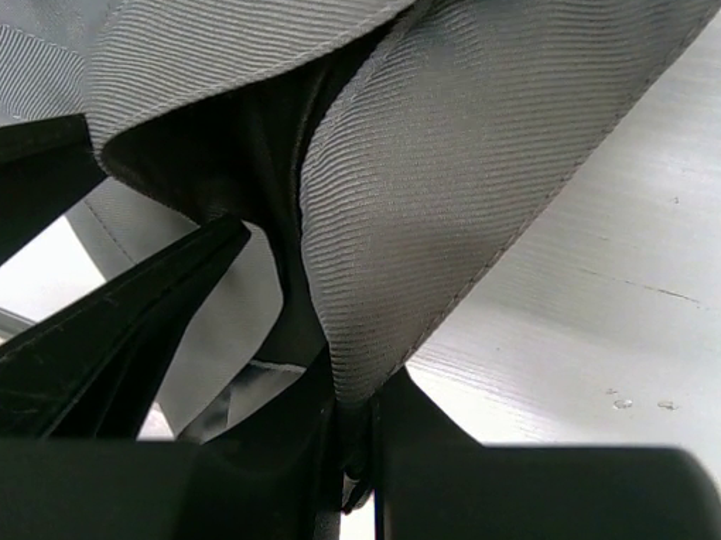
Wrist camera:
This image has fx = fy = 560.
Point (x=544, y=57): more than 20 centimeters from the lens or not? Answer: no
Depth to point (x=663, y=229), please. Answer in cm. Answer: 16.7 centimeters
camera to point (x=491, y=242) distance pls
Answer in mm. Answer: 101 millimeters
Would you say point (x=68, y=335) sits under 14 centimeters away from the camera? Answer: yes
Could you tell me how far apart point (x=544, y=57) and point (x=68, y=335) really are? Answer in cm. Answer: 10.3 centimeters
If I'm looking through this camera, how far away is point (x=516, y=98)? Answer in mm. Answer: 98 millimeters
